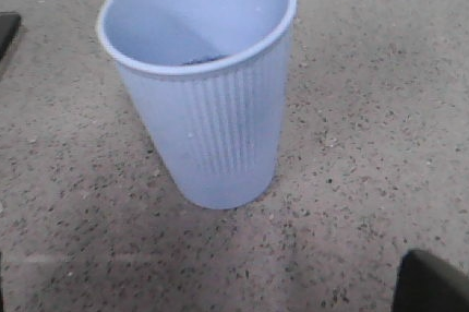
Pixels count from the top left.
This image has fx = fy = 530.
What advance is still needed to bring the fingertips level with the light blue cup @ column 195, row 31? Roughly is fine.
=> 0.17 metres
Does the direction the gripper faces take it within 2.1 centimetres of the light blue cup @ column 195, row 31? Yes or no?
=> no
